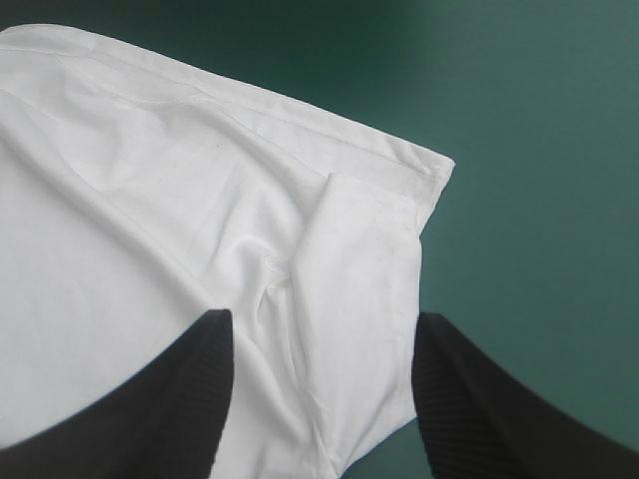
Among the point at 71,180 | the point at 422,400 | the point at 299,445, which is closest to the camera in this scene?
the point at 422,400

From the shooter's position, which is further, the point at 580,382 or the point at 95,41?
the point at 95,41

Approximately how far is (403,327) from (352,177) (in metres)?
0.126

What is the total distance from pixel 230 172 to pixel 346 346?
16.7cm

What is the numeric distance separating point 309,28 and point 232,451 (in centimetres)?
37.6

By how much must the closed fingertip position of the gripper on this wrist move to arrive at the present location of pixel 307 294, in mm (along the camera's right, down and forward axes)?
(-9, 24, 230)

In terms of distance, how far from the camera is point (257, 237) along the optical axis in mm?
374

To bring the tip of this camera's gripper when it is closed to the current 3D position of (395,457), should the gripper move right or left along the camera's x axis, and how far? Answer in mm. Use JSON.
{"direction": "right", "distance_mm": 47}

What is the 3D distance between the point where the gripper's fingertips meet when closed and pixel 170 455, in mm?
52

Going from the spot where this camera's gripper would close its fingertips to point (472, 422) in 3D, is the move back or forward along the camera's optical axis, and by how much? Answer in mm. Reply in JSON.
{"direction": "back", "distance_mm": 40}

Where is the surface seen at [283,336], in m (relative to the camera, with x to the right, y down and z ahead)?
(-0.024, 0.083, 0.338)

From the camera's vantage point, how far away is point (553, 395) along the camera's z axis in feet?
1.078

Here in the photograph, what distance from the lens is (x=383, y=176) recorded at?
0.405 meters

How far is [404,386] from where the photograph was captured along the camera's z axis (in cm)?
33.0

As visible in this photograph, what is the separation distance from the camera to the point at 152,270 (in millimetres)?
360

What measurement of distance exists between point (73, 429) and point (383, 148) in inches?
14.62

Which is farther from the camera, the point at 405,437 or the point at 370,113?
the point at 370,113

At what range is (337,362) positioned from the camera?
0.332 meters

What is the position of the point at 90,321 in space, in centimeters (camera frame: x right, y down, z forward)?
(-15.7, 7.3, 34.2)

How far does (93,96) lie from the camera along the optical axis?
0.434 meters

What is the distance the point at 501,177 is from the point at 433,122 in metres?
0.075

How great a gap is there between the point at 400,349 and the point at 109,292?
0.684ft

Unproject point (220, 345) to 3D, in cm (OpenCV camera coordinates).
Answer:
(-2.1, 2.8, 10.6)

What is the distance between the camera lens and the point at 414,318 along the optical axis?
351 millimetres

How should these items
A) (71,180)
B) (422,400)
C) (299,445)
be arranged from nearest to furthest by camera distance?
(422,400), (299,445), (71,180)

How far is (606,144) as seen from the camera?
0.427m
